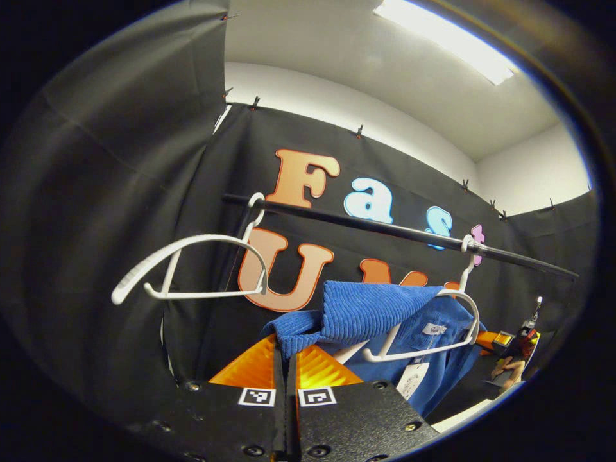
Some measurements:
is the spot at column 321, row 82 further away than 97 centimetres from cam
yes
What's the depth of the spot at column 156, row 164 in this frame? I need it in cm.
about 45 centimetres
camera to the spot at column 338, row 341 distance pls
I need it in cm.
about 12 centimetres
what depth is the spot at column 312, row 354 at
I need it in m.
about 0.10 metres
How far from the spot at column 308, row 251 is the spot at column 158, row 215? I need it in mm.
about 531 millimetres
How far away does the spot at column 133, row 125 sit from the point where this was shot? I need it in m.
about 0.28 metres
